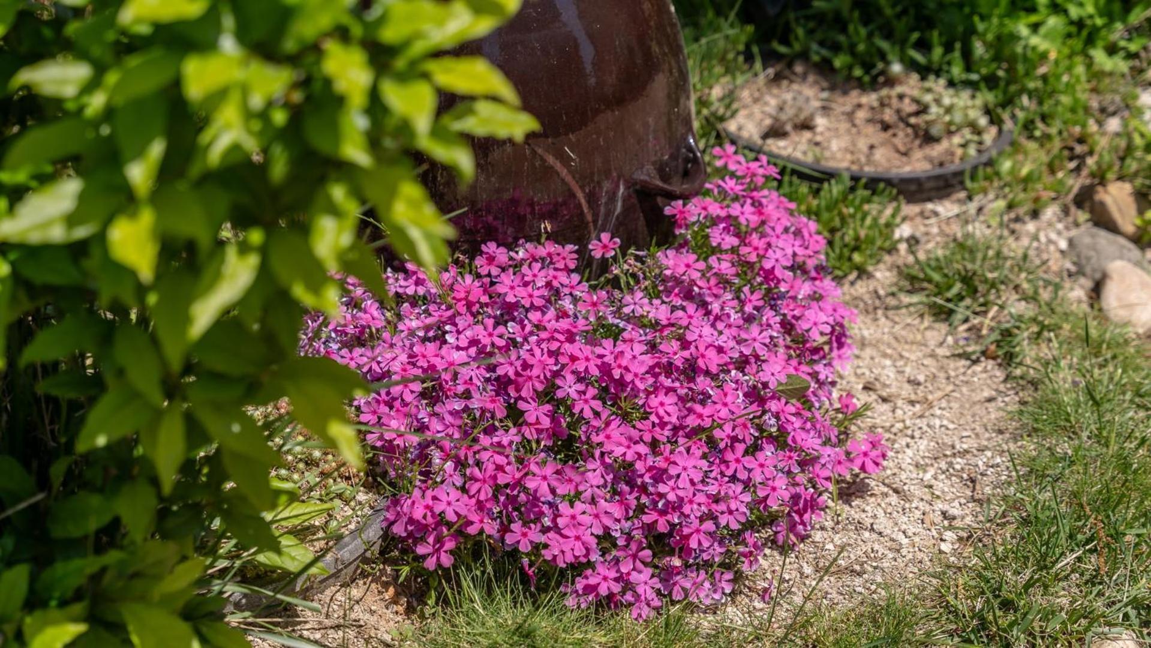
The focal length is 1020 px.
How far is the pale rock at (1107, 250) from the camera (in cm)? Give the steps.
Edge pixels: (1066, 254), (1143, 255)
Actual size ≈ 31.0 cm
Size in the image = √((1143 - 1066)² + (255 - 254)²) = 77 px
Depth = focal length × actual size / size in the image = 1020 × 31.0 / 77 = 410.6 cm
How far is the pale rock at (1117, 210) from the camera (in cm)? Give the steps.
Edge pixels: (1125, 181), (1125, 237)
Actual size ≈ 23.4 cm
Size in the image = 237 - 181 = 56 px
Depth = focal length × actual size / size in the image = 1020 × 23.4 / 56 = 426.2 cm
